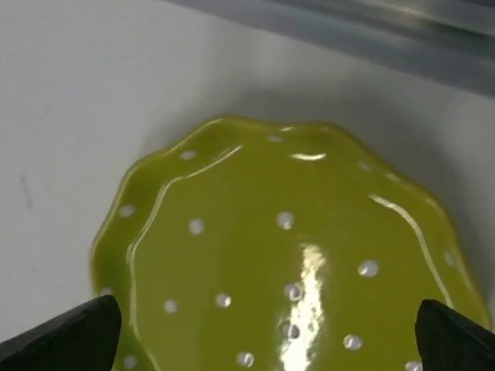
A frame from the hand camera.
Operator: Measure how far the dotted plate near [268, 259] is from the gripper's fingertips.
Robot: That's about 10.2 cm.
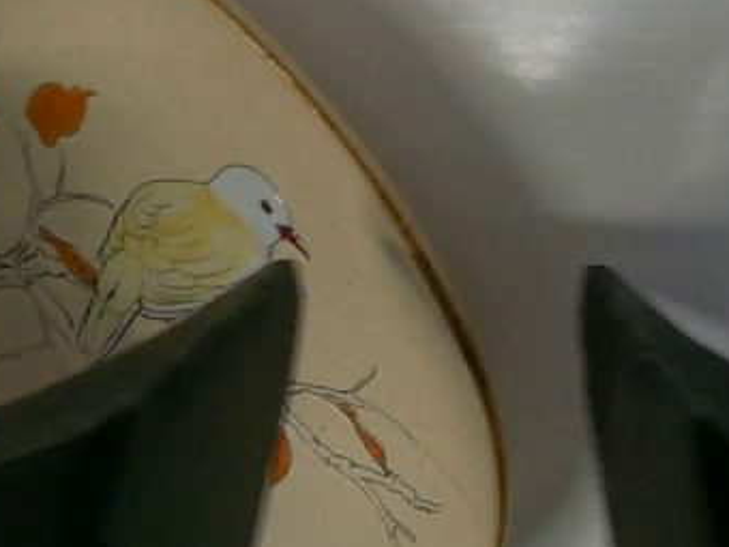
Operator: Measure how far the cream plate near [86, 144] is from the gripper's fingertips.
Robot: That's about 9.5 cm.
